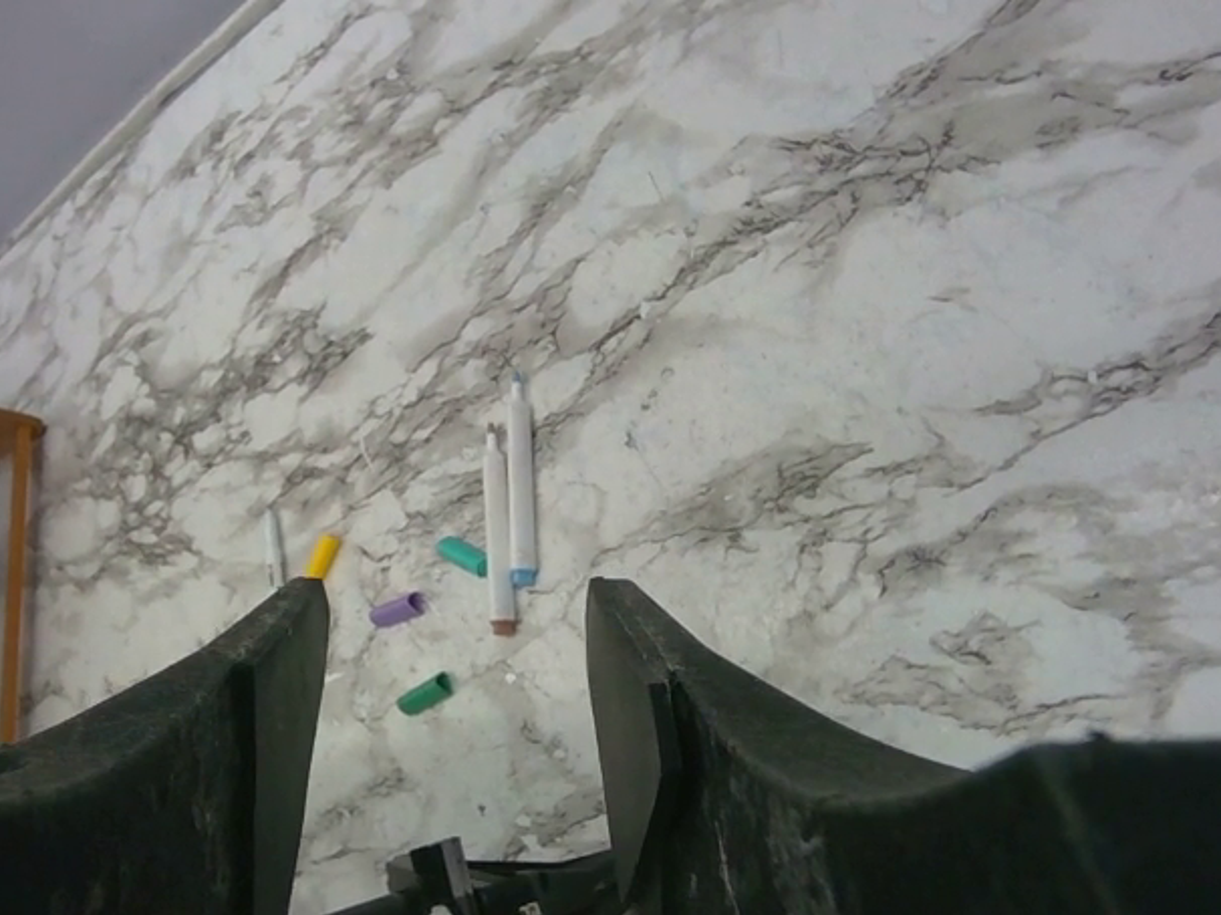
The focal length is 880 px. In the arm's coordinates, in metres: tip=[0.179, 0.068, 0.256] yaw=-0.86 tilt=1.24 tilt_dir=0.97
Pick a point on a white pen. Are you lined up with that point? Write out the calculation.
White pen: pixel (500, 585)
Going straight down, the gripper lands at: (859, 669)
Gap right in the picture ≈ -0.166 m
Gap up in the picture ≈ 0.051 m
Picture right, in the arm's axes = (cos(yaw), sin(yaw)) = (cos(-0.86), sin(-0.86)) = (0.652, -0.758)
Picture up, in the arm's axes = (-sin(yaw), cos(yaw)) = (0.758, 0.652)
Move = gap right · picture right + gap up · picture up = -0.166 · (0.652, -0.758) + 0.051 · (0.758, 0.652) = (-0.070, 0.159) m
New position = tip + move = (0.179, 0.068) + (-0.070, 0.159) = (0.109, 0.227) m
Length of the move = √((-0.070)² + 0.159²) = 0.174 m
Lined up (within 0.02 m)? 0.174 ≥ 0.02, so no
